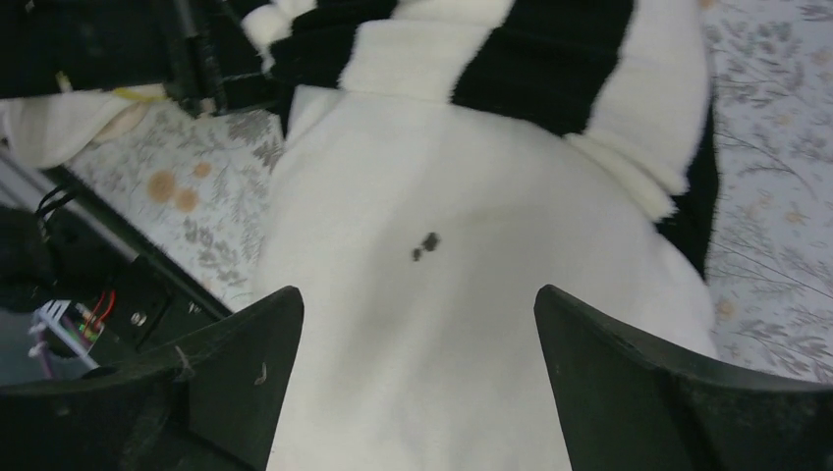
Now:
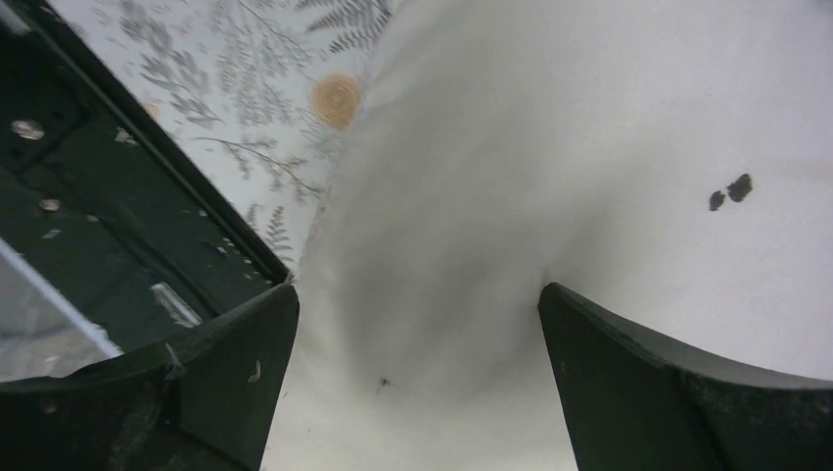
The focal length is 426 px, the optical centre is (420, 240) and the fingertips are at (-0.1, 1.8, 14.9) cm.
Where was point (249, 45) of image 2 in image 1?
[258, 225]
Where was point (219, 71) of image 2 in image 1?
[243, 246]
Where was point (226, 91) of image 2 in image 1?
[249, 259]
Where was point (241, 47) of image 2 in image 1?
[254, 228]
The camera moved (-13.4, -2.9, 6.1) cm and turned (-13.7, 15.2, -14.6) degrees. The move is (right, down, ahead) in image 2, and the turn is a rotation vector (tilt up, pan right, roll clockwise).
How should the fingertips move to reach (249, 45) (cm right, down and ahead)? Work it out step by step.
Match in image 1: (258, 225)
Lens distortion: small
Corrected for the turn = (258, 225) rotated by (13.7, -15.2, 14.6) degrees = (123, 43)
Shift in x = 123 − 249 = -126 px
Pixels from centre = 123 − 420 = -297 px
Depth = (focal length × move right − pixels from centre × move ahead) ÷ shift = (426 × (-13.4) − (-297) × 6.1) ÷ (-126) = (-5708.4 − (-1811.7)) ÷ (-126) = -3896.7 ÷ (-126) = 30.9 cm
Right of the camera ≈ -12.6 cm
Down from the camera ≈ -14.3 cm
From the fingertips = (right, down, depth) − fingertips = (-12.6, -14.3, 30.9) − (-0.1, 1.8, 14.9) = (-12.5, -16.1, 16.0) cm
Between the fingers? no
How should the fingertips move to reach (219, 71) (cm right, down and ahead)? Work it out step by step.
Match in image 1: (243, 246)
Lens distortion: small
Corrected for the turn = (243, 246) rotated by (13.7, -15.2, 14.6) degrees = (99, 63)
Shift in x = 99 − 219 = -120 px
Pixels from centre = 99 − 420 = -321 px
Depth = (focal length × move right − pixels from centre × move ahead) ÷ shift = (426 × (-13.4) − (-321) × 6.1) ÷ (-120) = (-5708.4 − (-1958.1)) ÷ (-120) = -3750.3 ÷ (-120) = 31.3 cm
Right of the camera ≈ -14.9 cm
Down from the camera ≈ -12.5 cm
From the fingertips = (right, down, depth) − fingertips = (-14.9, -12.5, 31.3) − (-0.1, 1.8, 14.9) = (-14.8, -14.3, 16.4) cm
Between the fingers? no
